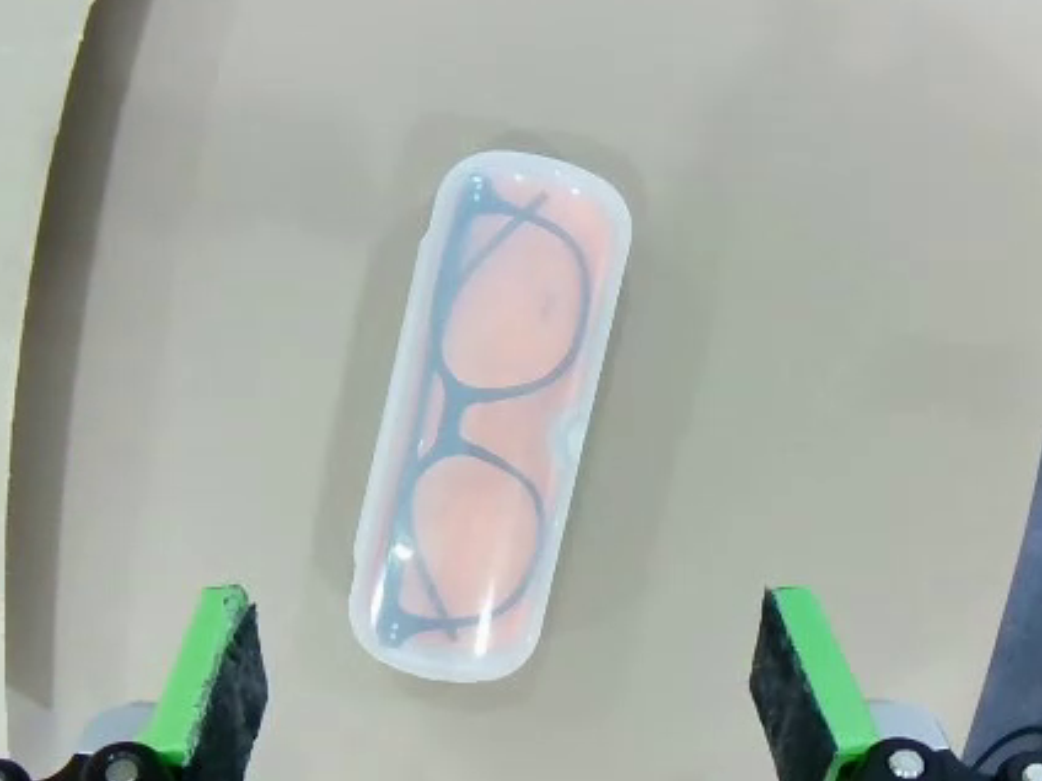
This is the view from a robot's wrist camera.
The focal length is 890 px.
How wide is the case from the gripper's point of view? around 2.5 inches
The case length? around 6.8 inches
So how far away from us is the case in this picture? around 11.0 inches
